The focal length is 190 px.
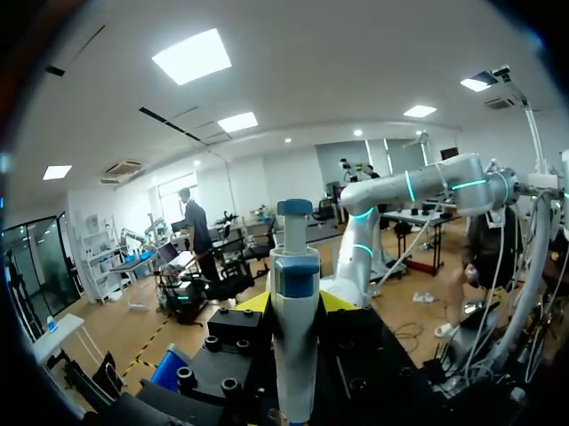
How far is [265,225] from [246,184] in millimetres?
1878

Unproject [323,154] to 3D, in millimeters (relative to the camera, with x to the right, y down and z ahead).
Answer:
(875, -1991, 5282)

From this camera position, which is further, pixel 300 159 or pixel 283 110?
pixel 300 159

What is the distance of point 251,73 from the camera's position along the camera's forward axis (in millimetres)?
1528

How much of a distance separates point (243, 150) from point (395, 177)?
14.649 ft

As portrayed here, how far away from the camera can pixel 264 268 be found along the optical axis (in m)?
3.23

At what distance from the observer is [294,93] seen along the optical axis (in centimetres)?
222.0

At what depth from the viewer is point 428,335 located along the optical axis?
1.05m

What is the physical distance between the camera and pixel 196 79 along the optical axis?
131.6 centimetres

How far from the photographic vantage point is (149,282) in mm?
3211

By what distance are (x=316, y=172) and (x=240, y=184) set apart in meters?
2.20

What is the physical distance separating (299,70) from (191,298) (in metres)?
3.25

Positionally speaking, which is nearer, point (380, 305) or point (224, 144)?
point (380, 305)

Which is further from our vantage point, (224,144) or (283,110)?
(224,144)

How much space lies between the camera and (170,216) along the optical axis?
5172 millimetres

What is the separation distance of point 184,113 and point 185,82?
0.77m

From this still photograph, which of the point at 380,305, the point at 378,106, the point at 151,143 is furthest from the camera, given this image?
the point at 378,106

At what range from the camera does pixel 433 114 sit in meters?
3.00

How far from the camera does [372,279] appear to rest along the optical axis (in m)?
2.09

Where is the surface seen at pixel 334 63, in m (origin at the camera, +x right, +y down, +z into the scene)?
(0.465, -1.798, 1.529)

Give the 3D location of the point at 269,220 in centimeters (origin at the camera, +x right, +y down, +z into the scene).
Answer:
(-50.1, -3.5, 398.9)

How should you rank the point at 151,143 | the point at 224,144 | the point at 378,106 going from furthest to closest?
the point at 224,144, the point at 378,106, the point at 151,143

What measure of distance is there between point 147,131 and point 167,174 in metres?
2.63
